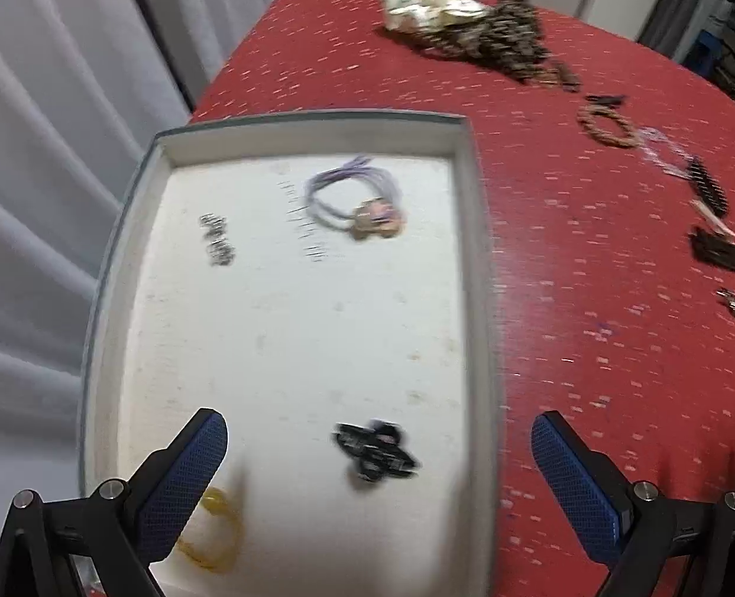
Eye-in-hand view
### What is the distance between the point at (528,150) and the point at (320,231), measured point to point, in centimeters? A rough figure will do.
Looks like 16 cm.

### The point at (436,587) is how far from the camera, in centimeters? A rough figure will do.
About 14 cm.

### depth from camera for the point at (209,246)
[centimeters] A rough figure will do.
Looks like 21 cm.

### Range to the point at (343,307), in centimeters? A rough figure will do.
Close to 19 cm.

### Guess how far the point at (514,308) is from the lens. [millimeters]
Maybe 193 mm.

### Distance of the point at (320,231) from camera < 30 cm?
Yes

